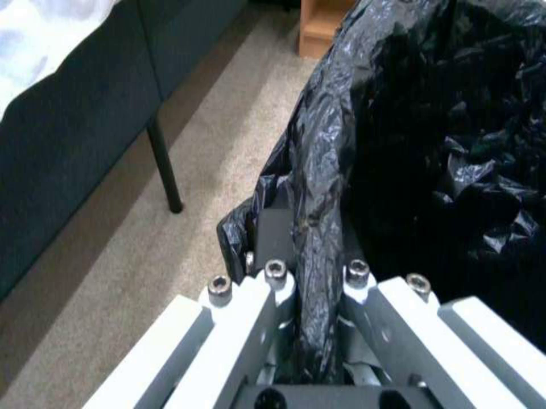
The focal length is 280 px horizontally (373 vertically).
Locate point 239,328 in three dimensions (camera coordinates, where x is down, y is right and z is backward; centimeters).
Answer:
(2.5, -0.9, -7.5)

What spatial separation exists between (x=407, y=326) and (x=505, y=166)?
15.8cm

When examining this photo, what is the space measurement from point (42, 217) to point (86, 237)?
0.980 ft

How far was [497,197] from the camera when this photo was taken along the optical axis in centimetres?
17.9

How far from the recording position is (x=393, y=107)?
0.525 feet

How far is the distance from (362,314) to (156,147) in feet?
1.59

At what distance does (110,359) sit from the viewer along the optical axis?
0.42m

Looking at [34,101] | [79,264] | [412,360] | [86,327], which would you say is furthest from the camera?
[79,264]

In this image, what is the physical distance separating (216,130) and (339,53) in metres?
0.64

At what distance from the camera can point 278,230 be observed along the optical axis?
0.11 m

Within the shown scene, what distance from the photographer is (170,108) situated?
797 mm

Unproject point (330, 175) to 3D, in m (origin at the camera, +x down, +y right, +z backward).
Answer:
(-0.008, 0.021, -0.102)

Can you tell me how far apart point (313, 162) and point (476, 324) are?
0.06 m

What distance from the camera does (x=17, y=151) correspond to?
249 millimetres

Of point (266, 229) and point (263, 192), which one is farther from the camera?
point (263, 192)

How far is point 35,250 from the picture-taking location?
28.7cm

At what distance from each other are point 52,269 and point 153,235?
0.18 meters

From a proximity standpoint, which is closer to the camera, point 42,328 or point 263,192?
point 263,192

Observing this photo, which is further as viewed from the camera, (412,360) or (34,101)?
(34,101)

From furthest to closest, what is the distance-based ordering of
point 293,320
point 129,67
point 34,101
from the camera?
point 129,67 → point 34,101 → point 293,320

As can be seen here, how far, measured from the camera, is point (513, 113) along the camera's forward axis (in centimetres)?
16.4

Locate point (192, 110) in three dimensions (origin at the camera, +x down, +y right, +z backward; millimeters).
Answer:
(-201, -226, -788)

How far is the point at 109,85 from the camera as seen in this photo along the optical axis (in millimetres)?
336
